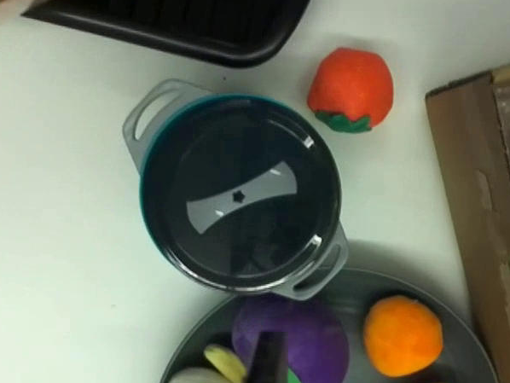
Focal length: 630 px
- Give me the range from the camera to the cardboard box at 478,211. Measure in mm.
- 392 mm
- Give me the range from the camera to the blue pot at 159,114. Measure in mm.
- 353 mm
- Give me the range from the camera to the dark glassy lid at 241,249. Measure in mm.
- 358 mm
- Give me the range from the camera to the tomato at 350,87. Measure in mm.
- 392 mm
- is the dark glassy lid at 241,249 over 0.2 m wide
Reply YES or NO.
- NO
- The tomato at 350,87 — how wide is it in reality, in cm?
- 5.4 cm
